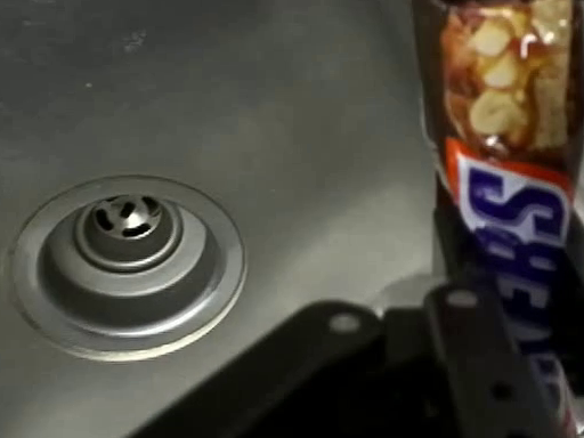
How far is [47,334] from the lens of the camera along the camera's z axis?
1.448 feet

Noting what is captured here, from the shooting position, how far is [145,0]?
1.124 ft

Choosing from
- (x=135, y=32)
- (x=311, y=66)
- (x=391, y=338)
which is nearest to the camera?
(x=391, y=338)

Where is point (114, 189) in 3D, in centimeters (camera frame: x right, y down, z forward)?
(-8.3, -1.4, 39.8)

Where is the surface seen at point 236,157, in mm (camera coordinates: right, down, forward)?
(-26, -29, 398)

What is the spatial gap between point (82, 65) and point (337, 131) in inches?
4.72

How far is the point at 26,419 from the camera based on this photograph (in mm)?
469

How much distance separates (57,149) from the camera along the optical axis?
14.84 inches

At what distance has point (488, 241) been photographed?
14.3 centimetres

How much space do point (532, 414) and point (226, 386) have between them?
3.8 cm

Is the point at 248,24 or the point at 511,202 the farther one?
the point at 248,24

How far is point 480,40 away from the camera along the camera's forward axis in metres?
0.131

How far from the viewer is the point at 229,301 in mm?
453

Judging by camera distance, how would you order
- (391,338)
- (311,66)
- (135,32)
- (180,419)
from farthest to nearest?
(311,66)
(135,32)
(391,338)
(180,419)

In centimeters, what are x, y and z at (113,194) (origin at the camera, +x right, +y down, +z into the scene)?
(-8.3, -1.2, 39.9)

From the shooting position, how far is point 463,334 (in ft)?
0.362

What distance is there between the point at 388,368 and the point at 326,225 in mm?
316

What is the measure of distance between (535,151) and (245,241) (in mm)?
302

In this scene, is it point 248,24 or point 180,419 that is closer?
point 180,419

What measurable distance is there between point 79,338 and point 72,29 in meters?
0.177

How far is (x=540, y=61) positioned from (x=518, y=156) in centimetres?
1.7

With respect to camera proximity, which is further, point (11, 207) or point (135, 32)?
point (11, 207)

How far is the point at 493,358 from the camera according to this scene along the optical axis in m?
0.104
